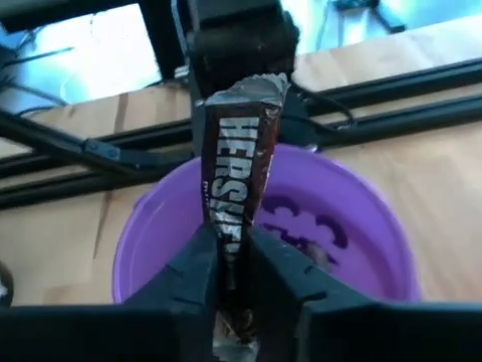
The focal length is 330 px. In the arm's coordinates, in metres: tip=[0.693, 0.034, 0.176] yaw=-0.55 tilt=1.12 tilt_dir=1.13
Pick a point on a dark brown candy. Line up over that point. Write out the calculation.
Dark brown candy: at (239, 151)
Where the gripper would land: (235, 237)
Gap right in the image ≈ 0.006 m
Gap up in the image ≈ 0.009 m
Image right, in the arm's axes = (cos(yaw), sin(yaw)) = (cos(-0.55), sin(-0.55)) = (0.853, -0.523)
Image up, in the arm's axes = (-sin(yaw), cos(yaw)) = (0.523, 0.853)
Move = gap right · image right + gap up · image up = 0.006 · (0.853, -0.523) + 0.009 · (0.523, 0.853) = (0.010, 0.005) m
New position = tip + move = (0.693, 0.034) + (0.010, 0.005) = (0.703, 0.039) m
Length of the move = √(0.010² + 0.005²) = 0.011 m
Lined up to begin with (within 0.02 m)? 0.011 < 0.02, so yes
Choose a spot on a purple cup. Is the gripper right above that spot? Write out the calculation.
Purple cup: at (168, 231)
Where the gripper would land: (235, 237)
Gap right in the image ≈ -0.051 m
Gap up in the image ≈ 0.058 m
Image right, in the arm's axes = (cos(yaw), sin(yaw)) = (cos(-0.55), sin(-0.55)) = (0.853, -0.523)
Image up, in the arm's axes = (-sin(yaw), cos(yaw)) = (0.523, 0.853)
Move = gap right · image right + gap up · image up = -0.051 · (0.853, -0.523) + 0.058 · (0.523, 0.853) = (-0.013, 0.076) m
New position = tip + move = (0.693, 0.034) + (-0.013, 0.076) = (0.680, 0.110) m
Length of the move = √((-0.013)² + 0.076²) = 0.077 m
Lined up (within 0.02 m)? 0.077 ≥ 0.02, so no
